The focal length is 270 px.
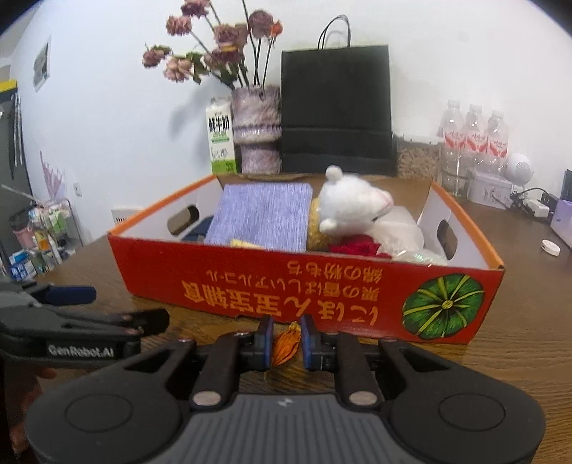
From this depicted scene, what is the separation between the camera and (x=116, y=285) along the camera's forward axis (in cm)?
26.9

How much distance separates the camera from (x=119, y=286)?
0.880ft

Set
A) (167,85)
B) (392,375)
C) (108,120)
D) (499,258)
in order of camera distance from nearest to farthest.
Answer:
(392,375) → (499,258) → (167,85) → (108,120)

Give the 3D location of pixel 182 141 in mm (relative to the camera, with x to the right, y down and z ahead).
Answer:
(-368, -404, 816)

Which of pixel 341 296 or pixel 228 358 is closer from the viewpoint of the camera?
pixel 228 358

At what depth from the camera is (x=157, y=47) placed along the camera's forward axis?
0.48 m

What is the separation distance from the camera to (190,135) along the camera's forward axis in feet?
2.61

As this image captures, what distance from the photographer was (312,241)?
26.0 centimetres

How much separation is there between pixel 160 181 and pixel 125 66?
0.55 metres

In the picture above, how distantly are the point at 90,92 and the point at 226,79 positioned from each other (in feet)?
3.04

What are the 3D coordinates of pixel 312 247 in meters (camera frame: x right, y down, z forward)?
(0.025, -0.009, 0.264)

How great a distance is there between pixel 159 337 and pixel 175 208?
0.559ft

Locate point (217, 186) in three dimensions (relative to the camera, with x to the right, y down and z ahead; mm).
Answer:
(-108, -109, 392)

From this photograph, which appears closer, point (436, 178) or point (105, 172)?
point (436, 178)

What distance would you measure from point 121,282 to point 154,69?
0.89 meters

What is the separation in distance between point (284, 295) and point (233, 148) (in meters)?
0.60

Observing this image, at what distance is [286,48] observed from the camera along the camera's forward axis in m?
0.55

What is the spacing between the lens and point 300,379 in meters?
0.16

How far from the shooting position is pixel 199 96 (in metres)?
0.71

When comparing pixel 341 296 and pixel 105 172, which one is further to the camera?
pixel 105 172

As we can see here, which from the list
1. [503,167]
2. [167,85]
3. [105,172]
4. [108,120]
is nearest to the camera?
[503,167]

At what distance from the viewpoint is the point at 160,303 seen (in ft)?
0.77

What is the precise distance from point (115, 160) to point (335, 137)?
1002mm
